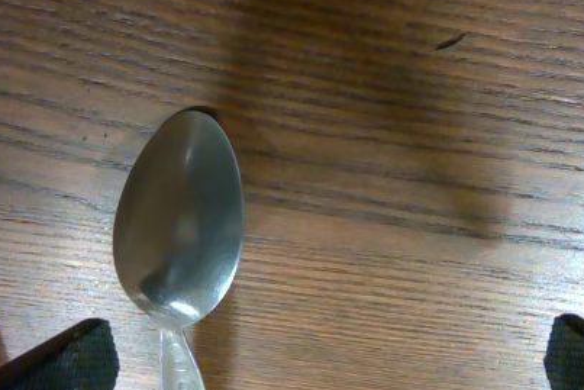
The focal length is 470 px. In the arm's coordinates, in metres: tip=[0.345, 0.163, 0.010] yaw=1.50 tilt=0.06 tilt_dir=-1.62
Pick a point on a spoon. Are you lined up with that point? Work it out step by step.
Spoon: at (180, 205)
Going straight down, the gripper lands at: (335, 281)
Error right in the image ~ -0.031 m
Error up in the image ~ 0.025 m
Image right, in the arm's axes = (cos(yaw), sin(yaw)) = (cos(1.50), sin(1.50)) = (0.071, 0.997)
Image up, in the arm's axes = (-sin(yaw), cos(yaw)) = (-0.997, 0.071)
Move = error right * image right + error up * image up = -0.031 * (0.071, 0.997) + 0.025 * (-0.997, 0.071) = (-0.027, -0.029) m
Target = tip + move = (0.345, 0.163) + (-0.027, -0.029) = (0.318, 0.134) m
Length of the move = sqrt((-0.027)**2 + (-0.029)**2) = 0.040 m
Lined up (within 0.02 m)? 0.040 >= 0.02, so no
